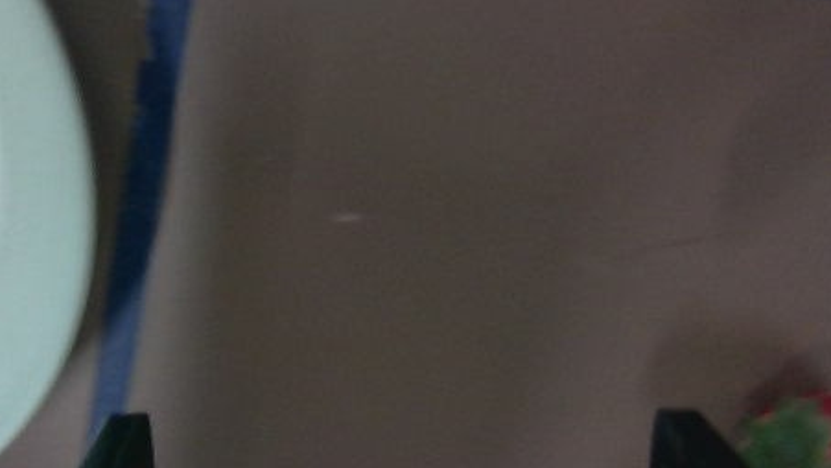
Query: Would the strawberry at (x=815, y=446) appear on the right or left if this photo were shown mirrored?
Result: left
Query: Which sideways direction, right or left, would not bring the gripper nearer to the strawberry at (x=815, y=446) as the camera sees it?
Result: left
